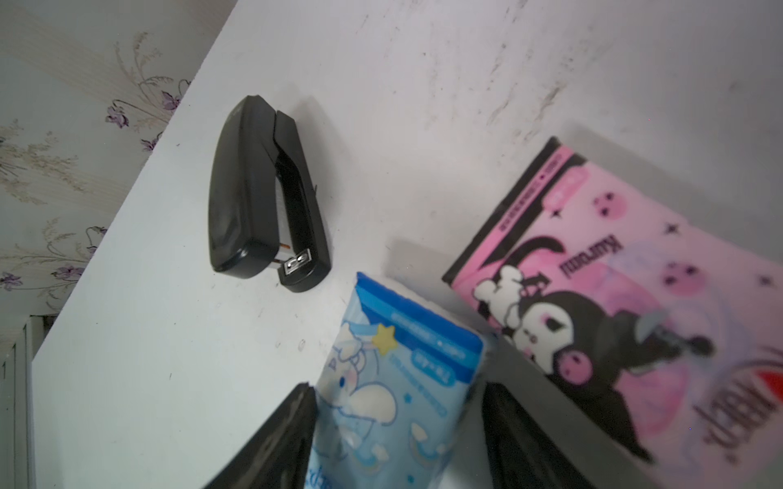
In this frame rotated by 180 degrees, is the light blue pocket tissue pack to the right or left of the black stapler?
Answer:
left
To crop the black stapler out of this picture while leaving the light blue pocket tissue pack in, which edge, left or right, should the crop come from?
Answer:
left
